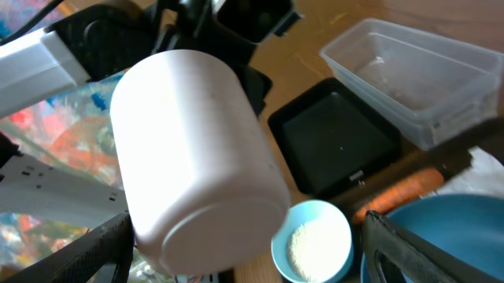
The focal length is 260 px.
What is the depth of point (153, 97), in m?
0.10
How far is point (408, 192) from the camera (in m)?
0.35
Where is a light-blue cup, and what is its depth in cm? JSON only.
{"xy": [312, 211], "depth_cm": 40.0}
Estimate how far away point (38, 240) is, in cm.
107.9
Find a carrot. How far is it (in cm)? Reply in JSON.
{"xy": [419, 184], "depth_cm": 34.2}
